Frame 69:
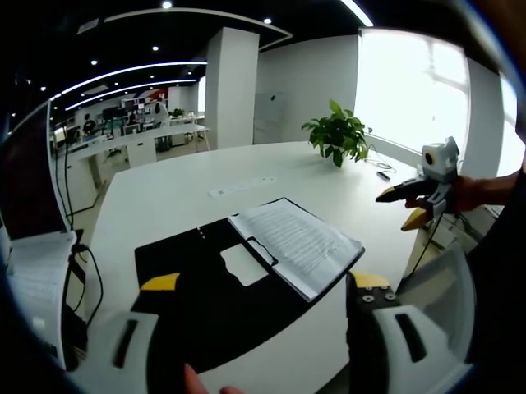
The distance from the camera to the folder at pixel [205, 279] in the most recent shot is 0.29 meters.
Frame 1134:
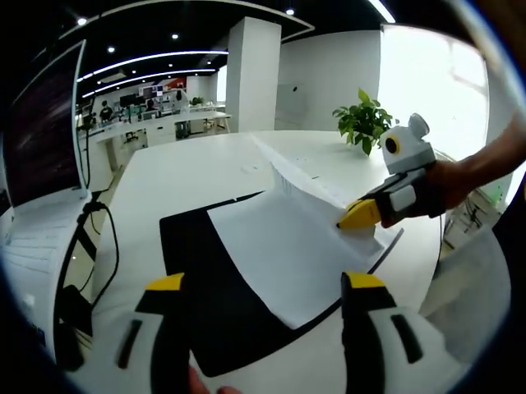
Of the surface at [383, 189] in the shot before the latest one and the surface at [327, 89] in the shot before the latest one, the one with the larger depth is the surface at [327, 89] in the shot before the latest one.
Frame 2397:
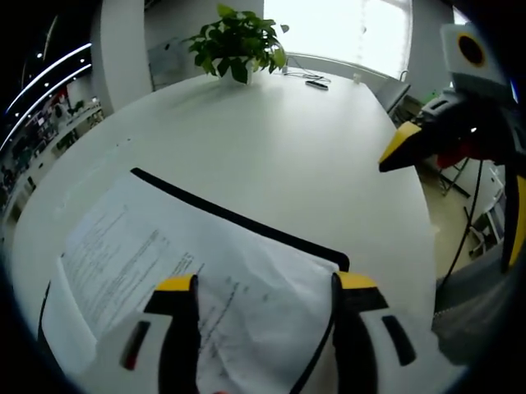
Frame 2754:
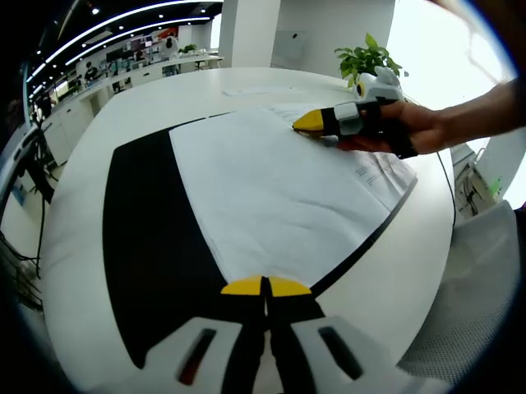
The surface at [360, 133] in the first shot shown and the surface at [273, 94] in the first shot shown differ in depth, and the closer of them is the surface at [360, 133] in the first shot shown.
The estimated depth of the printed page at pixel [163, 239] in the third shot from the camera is 0.14 meters.
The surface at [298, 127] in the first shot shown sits 2.96 meters from the camera.
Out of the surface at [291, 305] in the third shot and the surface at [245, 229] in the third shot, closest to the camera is the surface at [291, 305] in the third shot.
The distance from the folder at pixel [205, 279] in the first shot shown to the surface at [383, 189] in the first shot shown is 0.85 meters.
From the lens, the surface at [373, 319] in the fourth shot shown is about 0.10 meters away.
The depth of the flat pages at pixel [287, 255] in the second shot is 0.27 meters.
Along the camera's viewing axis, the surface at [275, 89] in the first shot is 3.07 meters out.
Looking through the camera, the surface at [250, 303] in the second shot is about 0.20 meters away.
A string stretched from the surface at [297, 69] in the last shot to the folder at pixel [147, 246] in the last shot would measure 3.44 meters.
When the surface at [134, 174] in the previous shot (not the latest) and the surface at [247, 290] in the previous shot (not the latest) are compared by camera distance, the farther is the surface at [134, 174] in the previous shot (not the latest).
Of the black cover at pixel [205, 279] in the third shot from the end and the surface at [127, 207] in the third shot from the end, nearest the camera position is the black cover at pixel [205, 279] in the third shot from the end.
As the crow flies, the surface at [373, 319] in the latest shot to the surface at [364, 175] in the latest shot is 0.18 meters.
